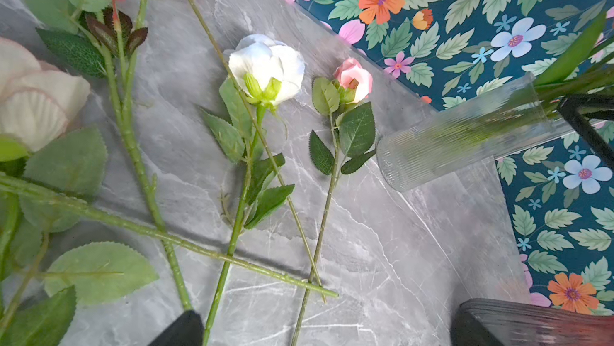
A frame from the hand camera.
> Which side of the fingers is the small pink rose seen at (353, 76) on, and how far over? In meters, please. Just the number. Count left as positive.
-0.030
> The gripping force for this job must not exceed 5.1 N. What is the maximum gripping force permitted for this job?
The maximum gripping force permitted for this job is 5.1 N.
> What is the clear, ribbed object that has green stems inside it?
A vase
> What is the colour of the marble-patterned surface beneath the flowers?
The marble-patterned surface is grey.
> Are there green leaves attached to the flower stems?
Yes, there are green leaves attached to the flower stems.
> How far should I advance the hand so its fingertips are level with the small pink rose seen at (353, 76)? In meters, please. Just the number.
0.318
